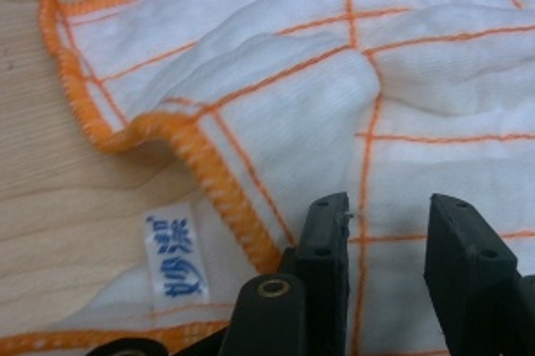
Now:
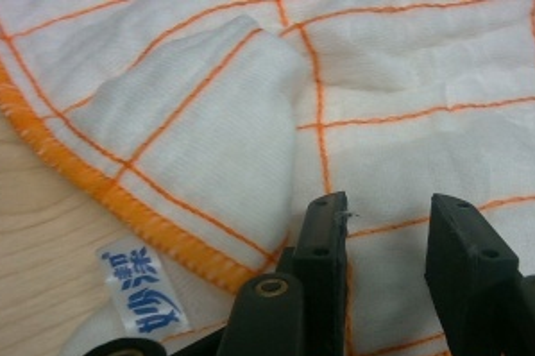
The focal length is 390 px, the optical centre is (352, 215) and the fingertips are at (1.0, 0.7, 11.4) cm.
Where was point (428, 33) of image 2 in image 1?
[501, 61]
